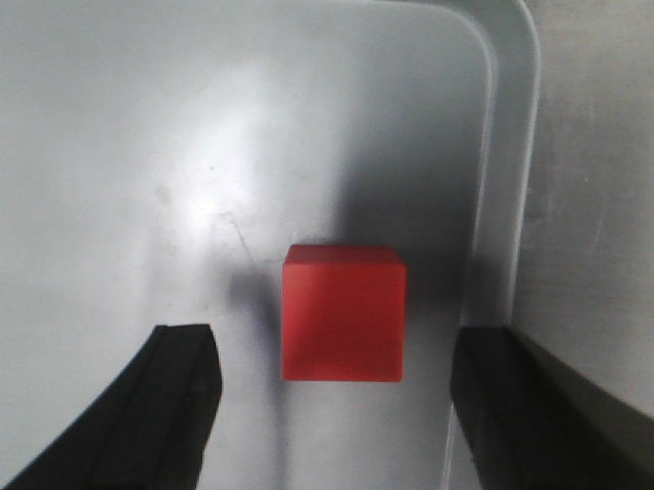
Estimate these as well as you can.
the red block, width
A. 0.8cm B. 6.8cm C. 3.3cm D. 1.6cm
C
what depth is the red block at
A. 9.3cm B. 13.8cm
B
